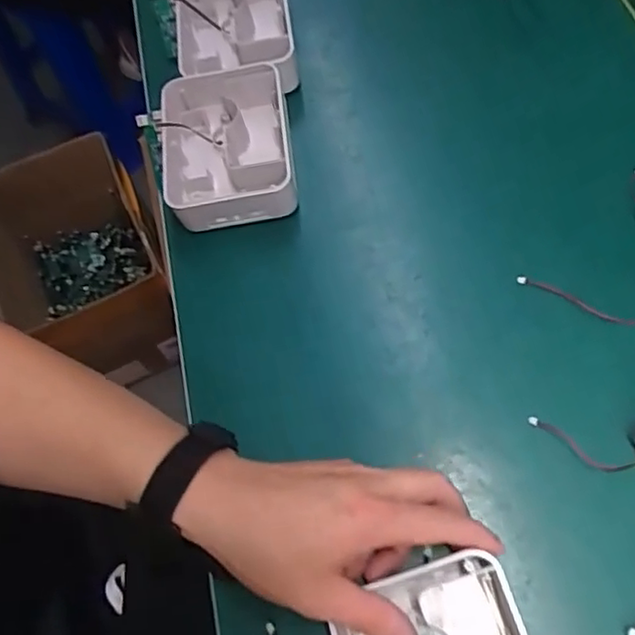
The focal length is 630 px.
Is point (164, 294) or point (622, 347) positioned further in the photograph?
point (164, 294)

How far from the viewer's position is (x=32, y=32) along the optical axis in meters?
1.178

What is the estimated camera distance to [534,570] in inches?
14.94

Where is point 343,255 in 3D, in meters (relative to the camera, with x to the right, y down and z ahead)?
(0.021, -0.048, 0.484)

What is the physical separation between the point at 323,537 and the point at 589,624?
0.173m

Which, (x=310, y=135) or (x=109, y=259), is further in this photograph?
(x=109, y=259)

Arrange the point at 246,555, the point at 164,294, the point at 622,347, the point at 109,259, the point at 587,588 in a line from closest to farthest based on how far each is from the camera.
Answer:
the point at 246,555 < the point at 587,588 < the point at 622,347 < the point at 164,294 < the point at 109,259

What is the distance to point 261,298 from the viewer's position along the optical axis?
19.40 inches

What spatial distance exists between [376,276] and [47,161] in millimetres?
815

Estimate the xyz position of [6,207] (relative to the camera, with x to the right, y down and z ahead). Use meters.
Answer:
(-0.561, -0.199, 1.142)

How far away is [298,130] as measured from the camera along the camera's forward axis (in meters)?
0.544

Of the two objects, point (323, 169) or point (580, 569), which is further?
point (323, 169)

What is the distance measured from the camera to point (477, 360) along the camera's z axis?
0.428 metres

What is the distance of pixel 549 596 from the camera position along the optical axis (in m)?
0.373

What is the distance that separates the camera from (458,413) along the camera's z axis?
0.422m

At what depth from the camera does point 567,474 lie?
395mm

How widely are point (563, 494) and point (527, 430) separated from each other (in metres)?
0.044

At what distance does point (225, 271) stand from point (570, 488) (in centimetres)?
29.9

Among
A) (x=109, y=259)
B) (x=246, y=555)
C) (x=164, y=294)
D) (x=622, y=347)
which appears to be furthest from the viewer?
(x=109, y=259)

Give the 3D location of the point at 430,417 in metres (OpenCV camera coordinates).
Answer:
(0.077, 0.068, 0.427)

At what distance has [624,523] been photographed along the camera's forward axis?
0.377 metres

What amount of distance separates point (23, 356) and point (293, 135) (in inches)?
11.38

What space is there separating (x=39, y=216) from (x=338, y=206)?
0.863 m
